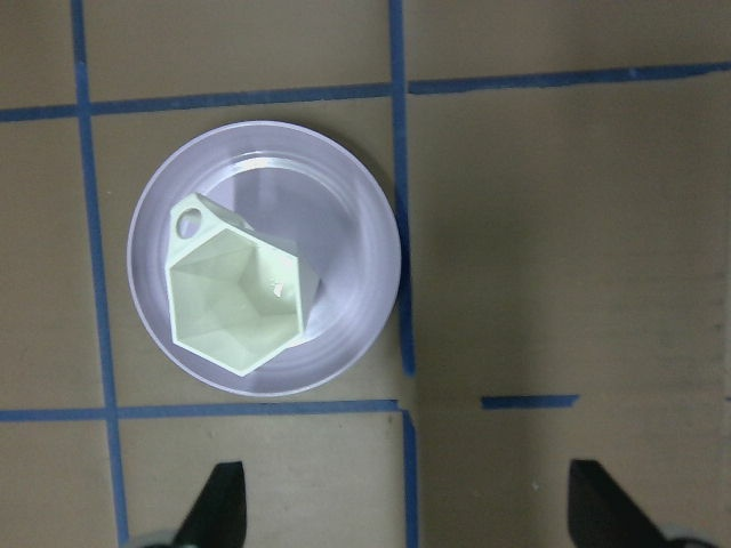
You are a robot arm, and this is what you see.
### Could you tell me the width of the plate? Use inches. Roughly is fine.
Looks like 8 inches.

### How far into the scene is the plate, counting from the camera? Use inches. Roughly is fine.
Approximately 15 inches.

